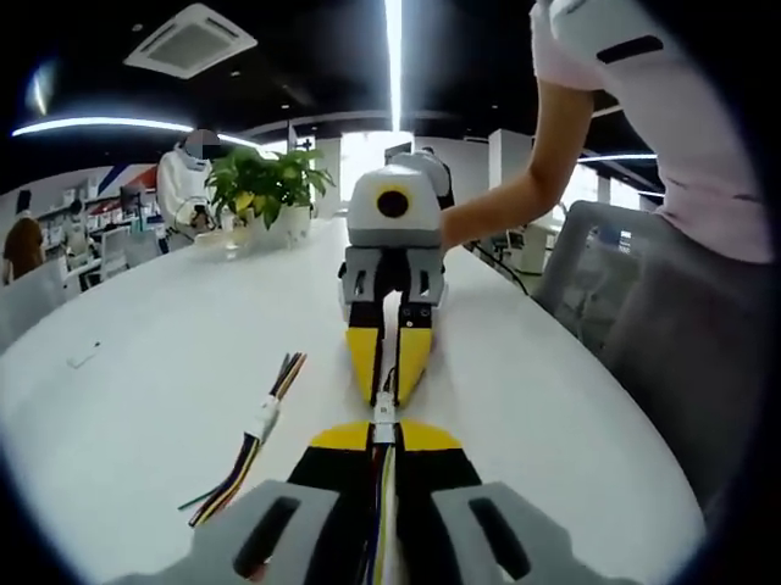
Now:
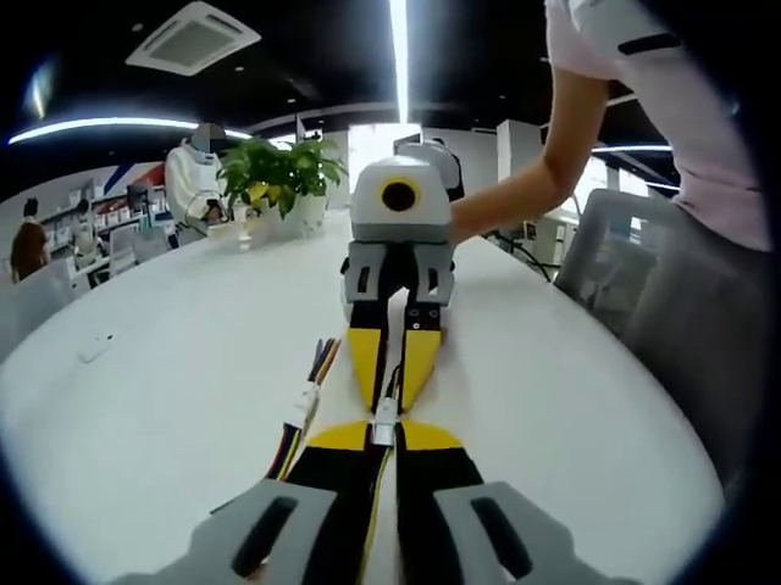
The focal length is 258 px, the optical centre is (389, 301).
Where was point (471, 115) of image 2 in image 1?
[464, 124]
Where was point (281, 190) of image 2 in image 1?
[266, 201]
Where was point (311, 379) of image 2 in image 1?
[273, 393]
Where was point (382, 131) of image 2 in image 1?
[374, 139]
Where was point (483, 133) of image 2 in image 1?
[475, 142]
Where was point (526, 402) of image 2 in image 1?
[482, 422]
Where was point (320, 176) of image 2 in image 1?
[306, 186]
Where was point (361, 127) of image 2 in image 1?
[354, 134]
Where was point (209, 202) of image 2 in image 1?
[196, 208]
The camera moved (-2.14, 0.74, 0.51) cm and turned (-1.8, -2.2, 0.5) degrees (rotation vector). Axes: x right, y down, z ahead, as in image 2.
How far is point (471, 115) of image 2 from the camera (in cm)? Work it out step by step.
Match in image 1: (464, 124)
Lens distortion: too large to triangulate
Depth ~ 386.0 cm
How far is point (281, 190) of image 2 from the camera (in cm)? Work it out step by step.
Match in image 1: (266, 201)
Lens distortion: too large to triangulate
Depth ~ 57.4 cm
